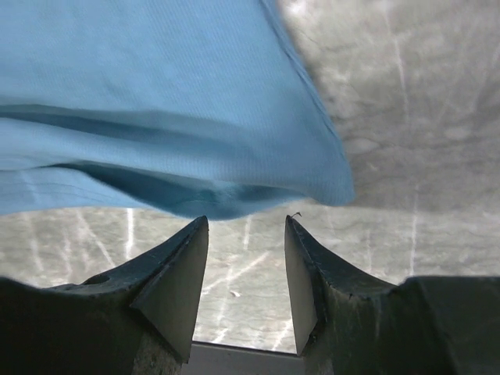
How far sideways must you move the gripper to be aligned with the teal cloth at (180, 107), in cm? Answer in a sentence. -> The arm's lateral step to align the jaws with the teal cloth at (180, 107) is 3.1cm left.
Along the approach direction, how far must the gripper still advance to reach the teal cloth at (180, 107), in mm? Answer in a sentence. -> The gripper's remaining advance to be level with the teal cloth at (180, 107) is 40mm.
